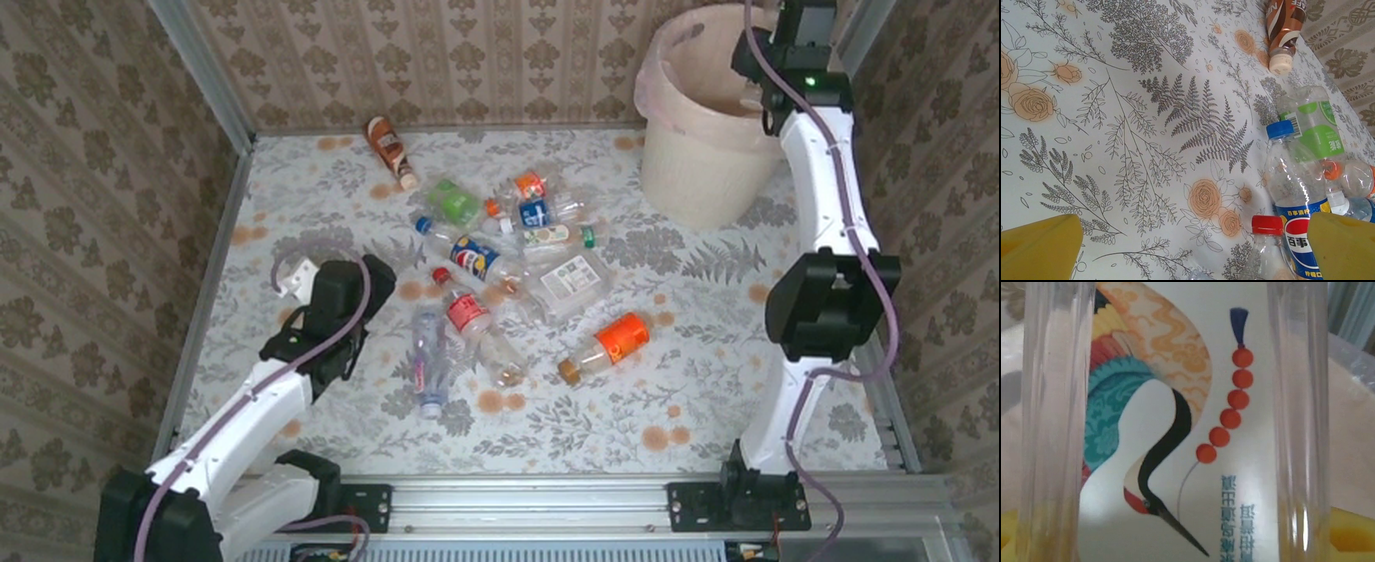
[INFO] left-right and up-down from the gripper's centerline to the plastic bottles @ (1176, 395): Right by 0 centimeters / up by 4 centimeters.
